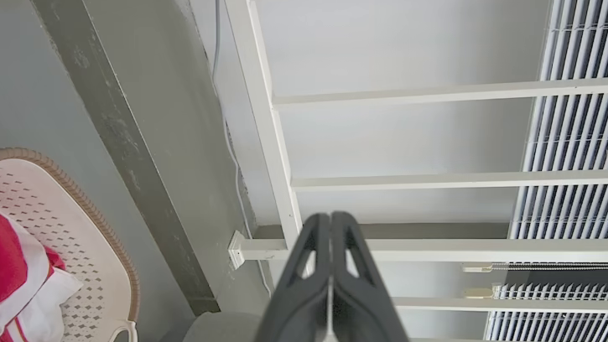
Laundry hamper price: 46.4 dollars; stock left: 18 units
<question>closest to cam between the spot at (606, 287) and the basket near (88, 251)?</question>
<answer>basket near (88, 251)</answer>
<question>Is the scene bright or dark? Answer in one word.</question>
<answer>Bright</answer>
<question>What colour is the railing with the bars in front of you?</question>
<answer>The railing is white.</answer>
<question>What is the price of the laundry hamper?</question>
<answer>46.4 dollars</answer>
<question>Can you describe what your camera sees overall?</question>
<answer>The view looks tilted on its side, with your dark gripper jaws at the bottom edge. A white barred frame stands against a pale wall, with slatted blinds on the right. On the left, a perforated basket holds red and white fabric.</answer>
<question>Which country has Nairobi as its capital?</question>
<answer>Kenya</answer>
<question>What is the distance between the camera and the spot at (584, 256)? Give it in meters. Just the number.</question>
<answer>0.861</answer>
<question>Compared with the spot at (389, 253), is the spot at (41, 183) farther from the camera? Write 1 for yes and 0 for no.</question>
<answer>0</answer>
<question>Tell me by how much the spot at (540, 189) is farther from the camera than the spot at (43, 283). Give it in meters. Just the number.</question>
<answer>0.455</answer>
